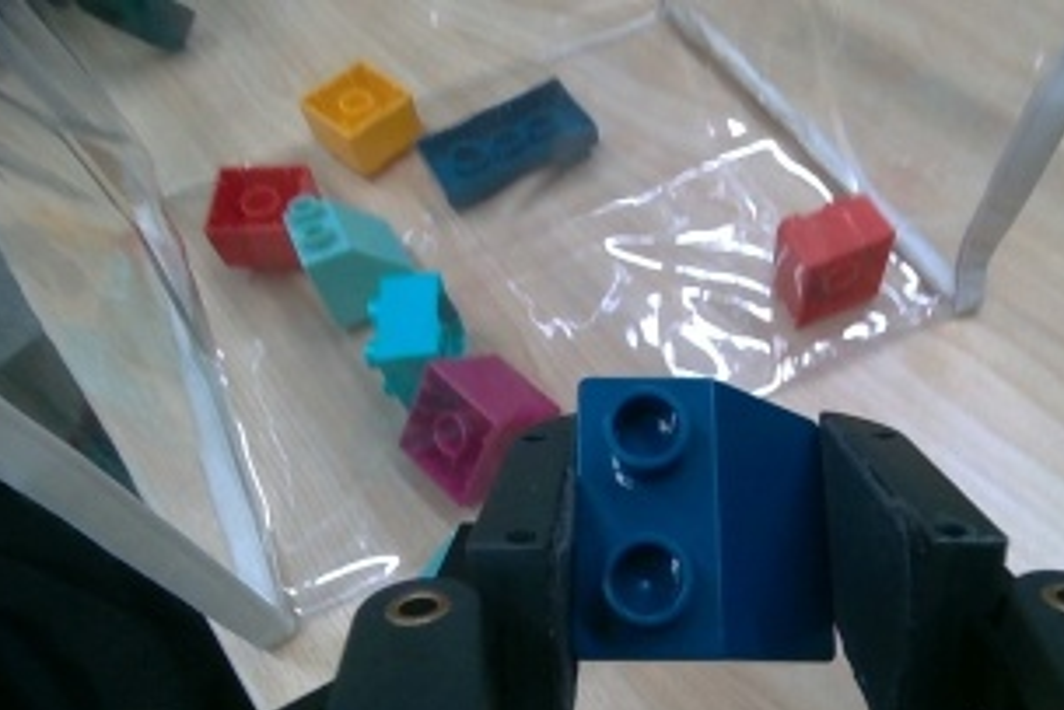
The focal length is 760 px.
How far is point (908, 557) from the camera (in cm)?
7.2
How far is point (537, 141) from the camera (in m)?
0.29
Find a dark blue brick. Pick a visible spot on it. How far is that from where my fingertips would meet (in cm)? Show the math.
Where the fingertips would meet: pixel (699, 464), depth ≈ 11.2 cm
Dark blue brick: pixel (533, 131), depth ≈ 29.7 cm
Forward = object depth - fingertip depth = 29.7 - 11.2 = 18.5 cm
Right of the fingertips ≈ -5.0 cm
Down from the fingertips ≈ -12.0 cm
Straight-line distance = √(forward² + right² + down²) = √(18.5² + (-5.0)² + (-12.0)²) = 22.6 cm
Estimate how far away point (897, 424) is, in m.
0.24
